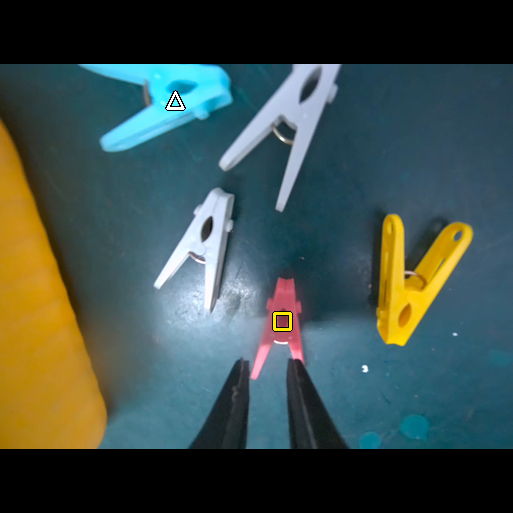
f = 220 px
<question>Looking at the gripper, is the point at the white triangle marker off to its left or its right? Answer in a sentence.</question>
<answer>To center on the point at the white triangle marker, the arm must translate left.</answer>
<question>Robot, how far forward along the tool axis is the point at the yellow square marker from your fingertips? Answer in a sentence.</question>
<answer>Along where the gripper points, the separation between its tips and the point at the yellow square marker is 0.9 in.</answer>
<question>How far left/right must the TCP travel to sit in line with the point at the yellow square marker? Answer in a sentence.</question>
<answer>The left-right offset of the point at the yellow square marker with respect to the end effector is 0.3 in right.</answer>
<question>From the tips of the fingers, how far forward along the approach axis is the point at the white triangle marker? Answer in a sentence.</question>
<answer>The remaining forward travel before the fingers are even with the point at the white triangle marker is 1.7 in.</answer>
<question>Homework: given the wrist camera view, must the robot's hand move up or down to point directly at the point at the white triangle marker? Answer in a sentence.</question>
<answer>To be aimed dead at the point at the white triangle marker, I should move in my camera view up.</answer>
